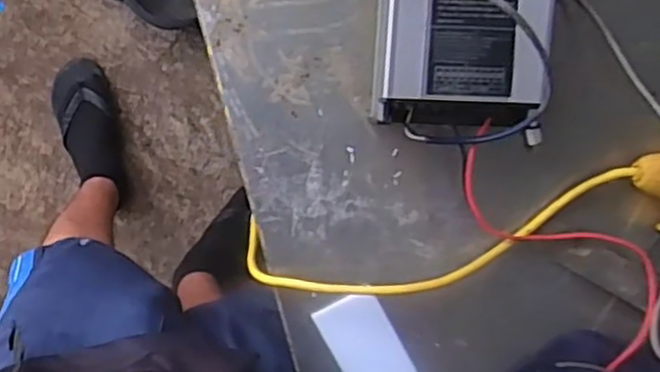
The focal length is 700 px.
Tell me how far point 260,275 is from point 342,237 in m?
0.07

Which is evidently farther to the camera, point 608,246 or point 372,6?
point 608,246

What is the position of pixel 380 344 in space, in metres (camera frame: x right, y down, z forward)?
(0.036, 0.120, 0.544)

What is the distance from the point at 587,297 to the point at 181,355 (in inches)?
12.13

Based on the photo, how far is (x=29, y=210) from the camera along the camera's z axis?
4.040ft

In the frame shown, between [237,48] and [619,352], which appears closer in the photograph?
[237,48]

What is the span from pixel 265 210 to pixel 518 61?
0.20m

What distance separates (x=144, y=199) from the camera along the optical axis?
1274 mm

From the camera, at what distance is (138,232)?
1.27 meters

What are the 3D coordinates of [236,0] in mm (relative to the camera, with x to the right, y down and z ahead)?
(-68, -133, 497)

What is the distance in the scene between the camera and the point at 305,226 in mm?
525

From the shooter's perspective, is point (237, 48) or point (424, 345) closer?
point (237, 48)

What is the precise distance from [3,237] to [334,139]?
93.7 centimetres

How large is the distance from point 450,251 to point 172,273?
82.9 centimetres

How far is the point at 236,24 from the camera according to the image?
0.50 m

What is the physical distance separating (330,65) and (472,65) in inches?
3.87

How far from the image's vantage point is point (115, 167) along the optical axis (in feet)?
4.03

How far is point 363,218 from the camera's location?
53.2cm

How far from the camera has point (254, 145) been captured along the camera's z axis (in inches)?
20.13

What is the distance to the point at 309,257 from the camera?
0.53 m

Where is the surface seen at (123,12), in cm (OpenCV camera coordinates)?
(-37.7, -31.6, 123.4)
